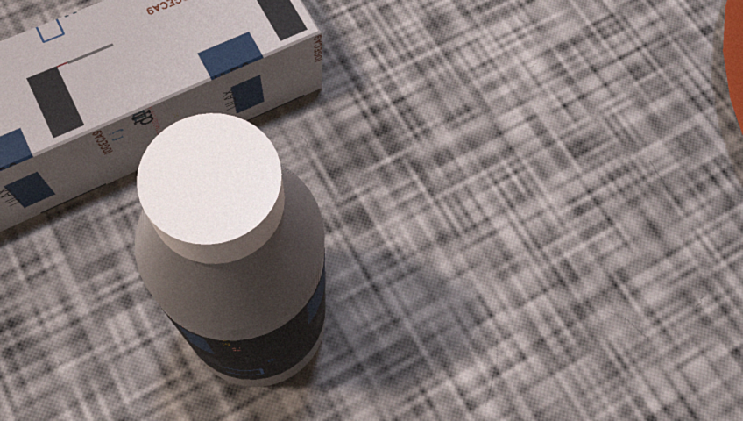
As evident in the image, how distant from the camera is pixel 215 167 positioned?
168mm

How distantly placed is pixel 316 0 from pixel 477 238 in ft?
0.397

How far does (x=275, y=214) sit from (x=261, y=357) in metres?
0.072

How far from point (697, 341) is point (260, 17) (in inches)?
7.66

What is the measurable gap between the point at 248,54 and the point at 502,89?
0.106 m

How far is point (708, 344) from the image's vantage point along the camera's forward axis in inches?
11.33

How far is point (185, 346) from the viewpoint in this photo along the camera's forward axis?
27.8 centimetres

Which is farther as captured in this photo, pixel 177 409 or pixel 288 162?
pixel 288 162

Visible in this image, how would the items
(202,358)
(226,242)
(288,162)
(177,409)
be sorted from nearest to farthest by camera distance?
(226,242)
(202,358)
(177,409)
(288,162)

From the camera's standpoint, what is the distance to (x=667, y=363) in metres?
0.284

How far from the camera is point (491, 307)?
289 millimetres

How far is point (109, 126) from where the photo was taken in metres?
0.266

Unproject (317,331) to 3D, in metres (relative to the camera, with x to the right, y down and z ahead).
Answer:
(-0.017, 0.039, 0.257)

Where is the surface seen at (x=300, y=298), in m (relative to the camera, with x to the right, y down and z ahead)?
(-0.018, 0.022, 0.200)

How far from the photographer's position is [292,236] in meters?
0.188

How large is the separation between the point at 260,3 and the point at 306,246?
124 mm

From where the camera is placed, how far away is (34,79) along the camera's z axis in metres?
0.269

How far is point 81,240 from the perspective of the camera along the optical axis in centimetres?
29.0

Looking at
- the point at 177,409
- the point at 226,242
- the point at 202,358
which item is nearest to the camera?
the point at 226,242

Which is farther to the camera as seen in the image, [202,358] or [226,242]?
[202,358]

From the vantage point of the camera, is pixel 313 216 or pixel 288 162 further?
pixel 288 162

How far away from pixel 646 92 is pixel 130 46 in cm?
20.1

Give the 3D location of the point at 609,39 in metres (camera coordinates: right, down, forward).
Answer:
(0.099, -0.072, 0.334)
